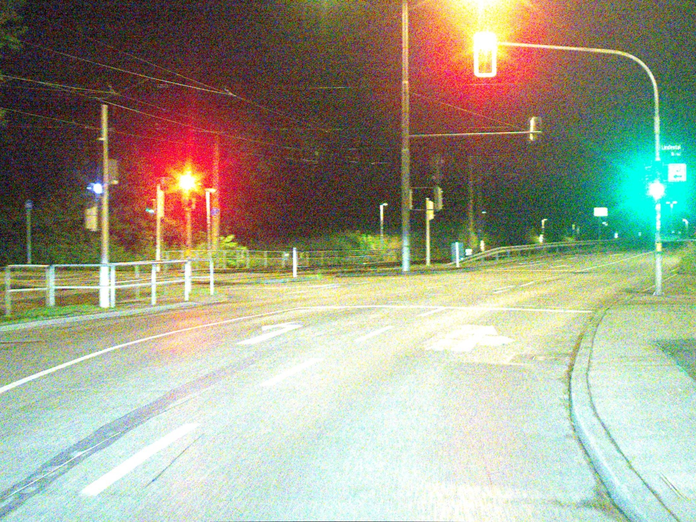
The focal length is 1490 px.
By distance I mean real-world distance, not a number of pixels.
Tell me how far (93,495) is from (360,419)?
4070mm

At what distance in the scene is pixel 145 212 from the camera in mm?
70029

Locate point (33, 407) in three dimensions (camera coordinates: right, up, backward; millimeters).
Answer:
(-2741, -1273, -12959)

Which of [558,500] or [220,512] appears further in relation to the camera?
[558,500]

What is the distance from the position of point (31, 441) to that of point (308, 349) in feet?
28.4

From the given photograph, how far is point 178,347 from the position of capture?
19.6m

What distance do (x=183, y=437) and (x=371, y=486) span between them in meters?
2.41

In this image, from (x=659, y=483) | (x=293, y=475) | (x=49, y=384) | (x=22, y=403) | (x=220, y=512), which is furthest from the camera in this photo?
(x=49, y=384)

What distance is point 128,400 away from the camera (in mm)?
13473

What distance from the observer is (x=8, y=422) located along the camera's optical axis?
39.5 ft

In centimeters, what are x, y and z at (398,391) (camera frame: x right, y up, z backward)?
(49, -126, -1455)

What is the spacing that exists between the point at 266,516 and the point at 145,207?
62718 mm

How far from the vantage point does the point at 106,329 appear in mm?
24322

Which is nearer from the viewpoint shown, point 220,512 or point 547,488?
point 220,512

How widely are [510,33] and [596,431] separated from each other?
2504cm

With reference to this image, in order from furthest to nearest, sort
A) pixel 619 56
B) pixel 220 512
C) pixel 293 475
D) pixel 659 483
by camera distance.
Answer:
pixel 619 56 > pixel 293 475 > pixel 659 483 > pixel 220 512

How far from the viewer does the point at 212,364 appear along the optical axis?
17.2 meters

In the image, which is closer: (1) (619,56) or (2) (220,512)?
(2) (220,512)

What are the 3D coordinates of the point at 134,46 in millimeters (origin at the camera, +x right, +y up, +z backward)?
(-10156, 10126, -70642)

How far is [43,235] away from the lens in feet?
222

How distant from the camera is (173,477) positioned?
31.1ft

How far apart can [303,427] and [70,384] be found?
395 centimetres

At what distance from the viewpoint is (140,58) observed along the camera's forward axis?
241 ft
